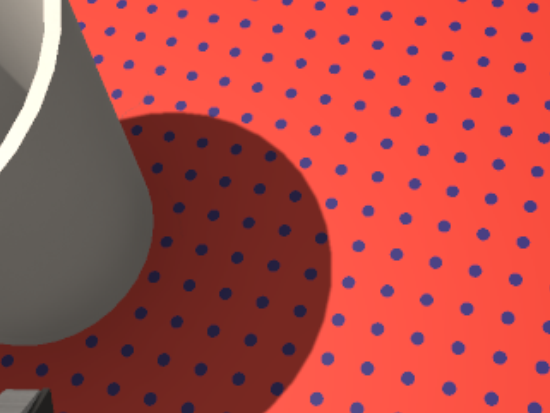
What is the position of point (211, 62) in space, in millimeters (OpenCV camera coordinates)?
(-18, -42, 226)

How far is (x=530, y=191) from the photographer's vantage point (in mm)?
190

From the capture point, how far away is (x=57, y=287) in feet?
0.541

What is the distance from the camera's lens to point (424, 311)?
0.183m

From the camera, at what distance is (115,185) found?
0.169 meters

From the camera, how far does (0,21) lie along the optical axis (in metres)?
0.183

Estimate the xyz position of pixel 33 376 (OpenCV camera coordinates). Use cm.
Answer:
(-6.2, 4.4, 19.6)

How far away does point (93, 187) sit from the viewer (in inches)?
6.13

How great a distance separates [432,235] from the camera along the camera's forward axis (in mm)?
190

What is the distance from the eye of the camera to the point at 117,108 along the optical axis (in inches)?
8.87

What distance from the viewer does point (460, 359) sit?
0.176 metres

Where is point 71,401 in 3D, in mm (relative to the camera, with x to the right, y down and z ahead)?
(-52, 50, 192)
